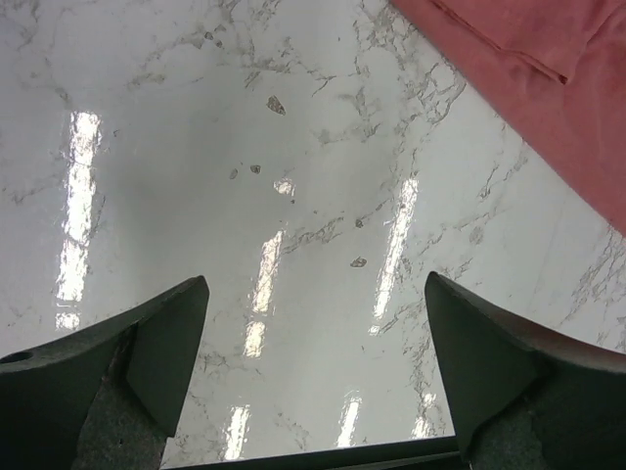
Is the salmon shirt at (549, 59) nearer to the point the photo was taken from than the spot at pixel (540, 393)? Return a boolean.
false

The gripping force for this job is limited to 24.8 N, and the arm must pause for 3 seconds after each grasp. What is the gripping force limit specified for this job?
The gripping force is limited to 24.8 N.

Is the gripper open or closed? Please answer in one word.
Open

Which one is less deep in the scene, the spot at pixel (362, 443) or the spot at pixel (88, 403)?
The spot at pixel (88, 403) is in front.

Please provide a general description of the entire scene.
The photo shows a glossy, white surface with a grey marble-like pattern and bright reflections of light. A piece of salmon-coloured fabric lies in the upper right corner. Two dark gripper fingers are visible at the lower left and lower right.

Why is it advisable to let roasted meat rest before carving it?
Resting allows the juices to redistribute, so that less liquid is lost when the meat is carved.

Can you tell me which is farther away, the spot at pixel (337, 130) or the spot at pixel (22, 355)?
The spot at pixel (337, 130), it's more distant.

